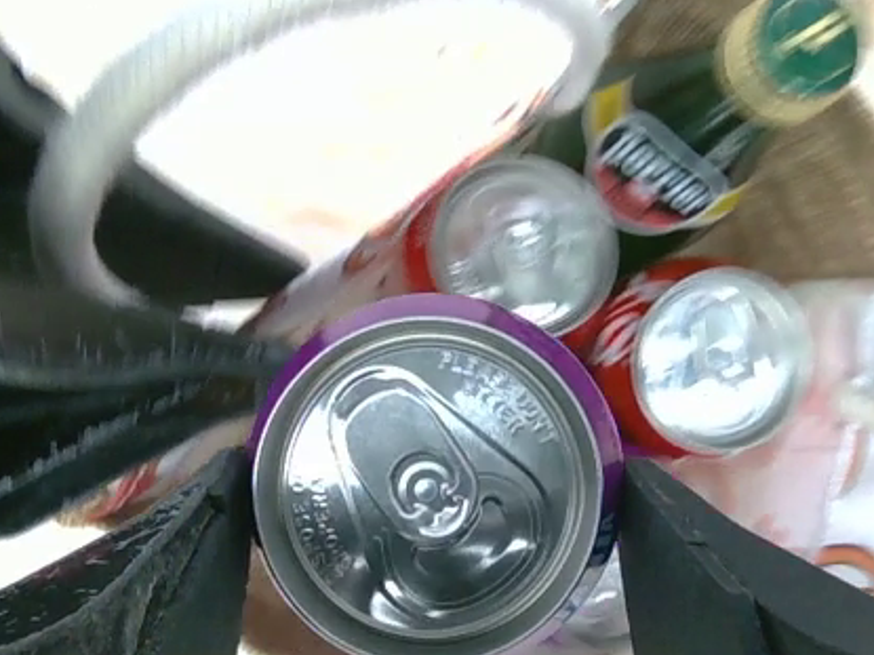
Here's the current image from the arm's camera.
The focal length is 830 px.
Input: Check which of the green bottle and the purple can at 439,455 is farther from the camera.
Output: the green bottle
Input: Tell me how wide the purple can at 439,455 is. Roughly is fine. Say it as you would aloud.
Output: fifty-eight millimetres
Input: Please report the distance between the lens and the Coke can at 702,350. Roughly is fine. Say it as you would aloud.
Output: two hundred forty-five millimetres
